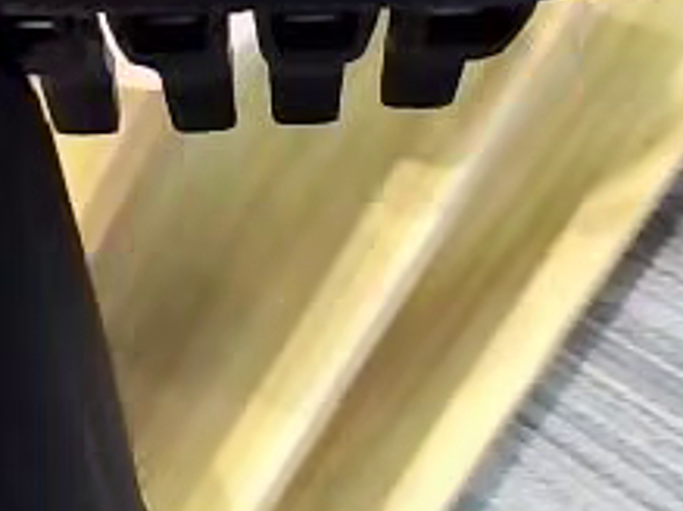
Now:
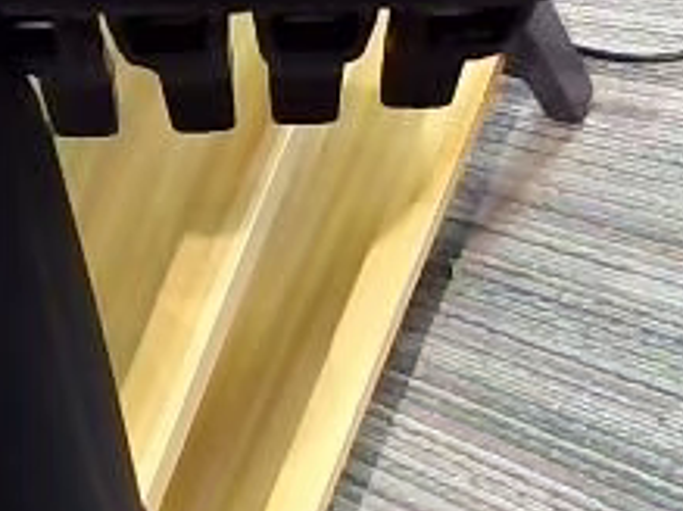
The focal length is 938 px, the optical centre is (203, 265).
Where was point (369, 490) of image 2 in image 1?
[540, 434]
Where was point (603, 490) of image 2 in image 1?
out of view
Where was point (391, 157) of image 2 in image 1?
[633, 100]
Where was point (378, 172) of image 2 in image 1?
[614, 116]
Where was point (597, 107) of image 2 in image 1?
out of view
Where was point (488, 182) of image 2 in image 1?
out of view
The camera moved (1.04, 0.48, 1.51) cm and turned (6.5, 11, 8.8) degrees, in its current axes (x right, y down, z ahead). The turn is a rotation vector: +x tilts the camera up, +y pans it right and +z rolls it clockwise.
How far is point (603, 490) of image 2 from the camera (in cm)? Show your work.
Same point in image 1: out of view, so can't triangulate
Depth ≈ 55.0 cm
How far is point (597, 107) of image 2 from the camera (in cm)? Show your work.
Same point in image 1: out of view, so can't triangulate
Depth ≈ 59.5 cm
